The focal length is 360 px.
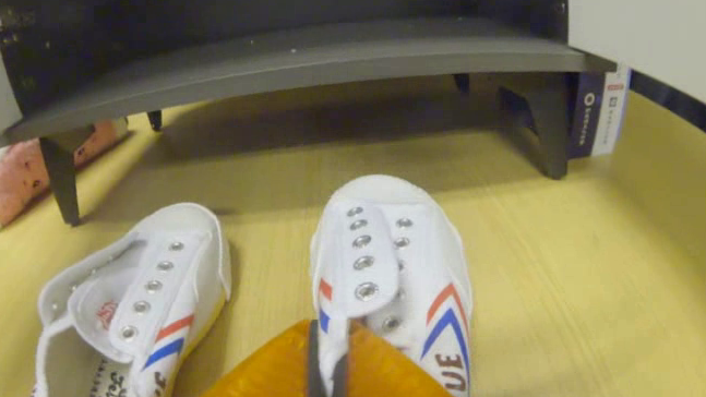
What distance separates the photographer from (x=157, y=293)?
14.3 cm

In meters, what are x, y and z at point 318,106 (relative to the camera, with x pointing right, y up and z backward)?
(-0.045, 0.137, -0.441)

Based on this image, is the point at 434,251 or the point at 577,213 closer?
the point at 434,251

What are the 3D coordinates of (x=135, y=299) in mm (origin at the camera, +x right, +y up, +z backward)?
(-100, -56, -135)

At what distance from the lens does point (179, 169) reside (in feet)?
1.112

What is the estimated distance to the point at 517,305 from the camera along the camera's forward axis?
18.1 cm

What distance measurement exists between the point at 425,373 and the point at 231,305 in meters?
0.134

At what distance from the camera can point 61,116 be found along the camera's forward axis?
0.184 meters

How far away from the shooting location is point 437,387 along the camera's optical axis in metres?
0.094

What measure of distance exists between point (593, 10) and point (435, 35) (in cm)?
13.3

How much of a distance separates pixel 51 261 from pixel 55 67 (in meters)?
0.228

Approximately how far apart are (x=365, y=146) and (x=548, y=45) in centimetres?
20.3

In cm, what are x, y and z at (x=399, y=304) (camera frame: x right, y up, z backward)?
(2.1, -5.1, -14.2)

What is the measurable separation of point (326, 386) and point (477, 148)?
0.941 ft

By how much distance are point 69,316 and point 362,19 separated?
474 millimetres

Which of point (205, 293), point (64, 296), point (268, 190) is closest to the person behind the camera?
point (64, 296)

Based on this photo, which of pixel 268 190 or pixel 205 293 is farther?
pixel 268 190

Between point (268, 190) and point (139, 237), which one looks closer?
point (139, 237)

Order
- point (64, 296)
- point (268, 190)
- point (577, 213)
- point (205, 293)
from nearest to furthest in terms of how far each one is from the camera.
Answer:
point (64, 296) < point (205, 293) < point (577, 213) < point (268, 190)

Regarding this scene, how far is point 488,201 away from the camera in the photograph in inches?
10.24

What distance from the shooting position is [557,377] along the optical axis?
13.7cm

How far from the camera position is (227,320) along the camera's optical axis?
186mm

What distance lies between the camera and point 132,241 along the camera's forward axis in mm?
181
